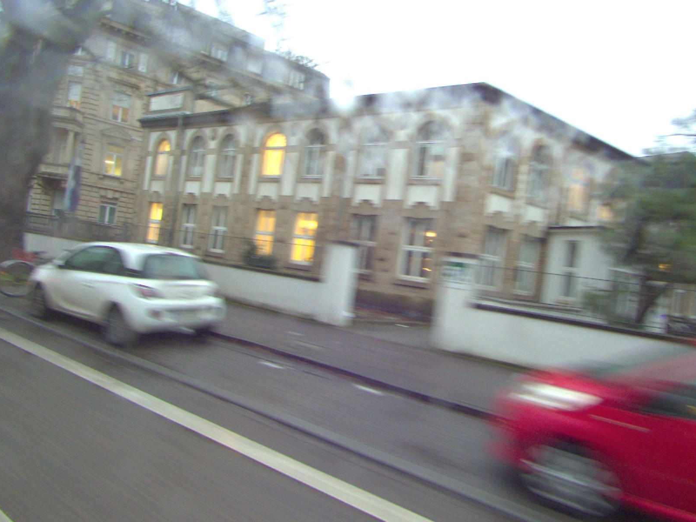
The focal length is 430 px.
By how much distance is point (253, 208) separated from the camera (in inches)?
815

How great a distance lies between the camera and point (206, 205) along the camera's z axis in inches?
891

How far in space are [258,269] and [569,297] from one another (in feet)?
38.7

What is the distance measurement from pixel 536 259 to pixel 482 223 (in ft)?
11.6

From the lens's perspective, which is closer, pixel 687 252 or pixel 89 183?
pixel 687 252

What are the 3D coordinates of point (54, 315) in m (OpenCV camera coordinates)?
(-5.25, 0.95, 8.05)

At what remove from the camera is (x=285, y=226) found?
19504mm

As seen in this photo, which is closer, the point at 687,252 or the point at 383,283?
the point at 687,252

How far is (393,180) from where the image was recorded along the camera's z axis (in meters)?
16.6

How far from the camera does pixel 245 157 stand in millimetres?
21177

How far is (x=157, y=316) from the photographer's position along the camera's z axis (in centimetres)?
660

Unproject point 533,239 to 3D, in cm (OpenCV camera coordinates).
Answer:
(744, -81, 1675)

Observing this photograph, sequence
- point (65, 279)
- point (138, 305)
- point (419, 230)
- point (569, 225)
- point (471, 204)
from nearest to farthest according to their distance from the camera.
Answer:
point (138, 305) → point (65, 279) → point (471, 204) → point (419, 230) → point (569, 225)

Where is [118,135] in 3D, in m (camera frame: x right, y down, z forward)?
(-17.01, -8.92, 33.39)

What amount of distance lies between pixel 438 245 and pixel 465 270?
7.08 meters

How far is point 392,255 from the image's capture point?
16.3 meters

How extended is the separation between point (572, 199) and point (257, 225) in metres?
14.1

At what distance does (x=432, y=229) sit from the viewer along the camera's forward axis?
53.1 feet

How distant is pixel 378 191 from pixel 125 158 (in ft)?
82.4

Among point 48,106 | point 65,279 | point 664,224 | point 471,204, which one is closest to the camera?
point 65,279

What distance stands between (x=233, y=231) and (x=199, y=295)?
47.8 feet

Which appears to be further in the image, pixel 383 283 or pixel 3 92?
pixel 383 283

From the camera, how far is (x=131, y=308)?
6466 mm
